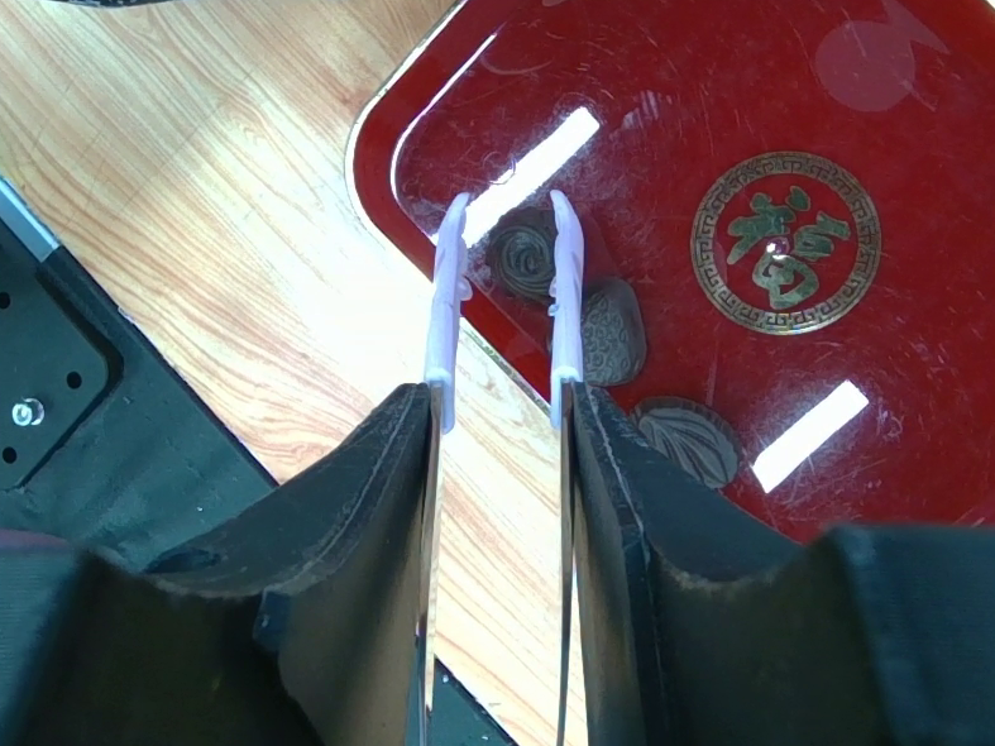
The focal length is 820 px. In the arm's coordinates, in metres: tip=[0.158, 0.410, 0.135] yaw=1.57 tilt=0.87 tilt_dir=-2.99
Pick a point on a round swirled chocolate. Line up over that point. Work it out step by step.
Round swirled chocolate: at (684, 426)
Spot straight below the gripper: (565, 357)
Error right in the picture ~ 0.036 m
Error up in the picture ~ -0.020 m
Picture right, in the arm's axes = (cos(yaw), sin(yaw)) = (cos(1.57), sin(1.57)) = (0.001, 1.000)
Picture up, in the arm's axes = (-sin(yaw), cos(yaw)) = (-1.000, 0.001)
Move = error right * picture right + error up * picture up = 0.036 * (0.001, 1.000) + (-0.020) * (-1.000, 0.001) = (0.020, 0.036) m
Target = tip + move = (0.158, 0.410) + (0.020, 0.036) = (0.178, 0.446) m
Distance to move = sqrt(0.020**2 + 0.036**2) = 0.041 m
Already lined up (within 0.02 m)? 0.041 >= 0.02, so no
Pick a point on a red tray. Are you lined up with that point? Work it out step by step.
Red tray: at (988, 331)
Spot straight below the gripper: (565, 357)
Error right in the picture ~ 0.124 m
Error up in the picture ~ 0.007 m
Picture right, in the arm's axes = (cos(yaw), sin(yaw)) = (cos(1.57), sin(1.57)) = (0.001, 1.000)
Picture up, in the arm's axes = (-sin(yaw), cos(yaw)) = (-1.000, 0.001)
Move = error right * picture right + error up * picture up = 0.124 * (0.001, 1.000) + 0.007 * (-1.000, 0.001) = (-0.007, 0.124) m
Target = tip + move = (0.158, 0.410) + (-0.007, 0.124) = (0.151, 0.534) m
Distance to move = sqrt((-0.007)**2 + 0.124**2) = 0.124 m
Lined up (within 0.02 m)? 0.124 >= 0.02, so no
